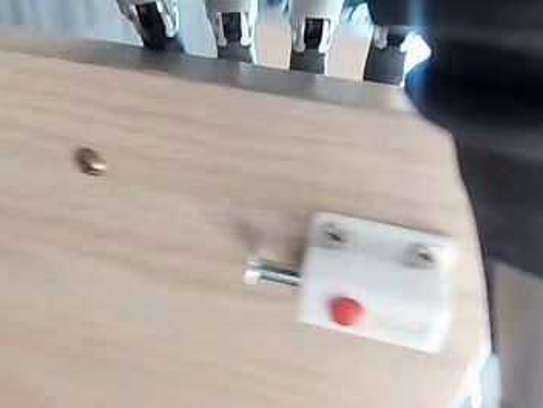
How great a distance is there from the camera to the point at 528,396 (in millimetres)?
78

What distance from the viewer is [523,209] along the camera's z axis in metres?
0.06

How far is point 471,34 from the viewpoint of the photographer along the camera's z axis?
5.2 centimetres

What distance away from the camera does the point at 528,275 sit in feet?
0.22

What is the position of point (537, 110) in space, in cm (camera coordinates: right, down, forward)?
(2.8, -1.0, 5.2)

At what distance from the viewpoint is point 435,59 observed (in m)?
0.06

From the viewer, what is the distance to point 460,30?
52 mm

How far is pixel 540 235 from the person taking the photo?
0.06 metres

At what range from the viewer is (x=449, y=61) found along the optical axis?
5.8cm

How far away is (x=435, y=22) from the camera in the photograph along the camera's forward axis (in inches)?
2.12
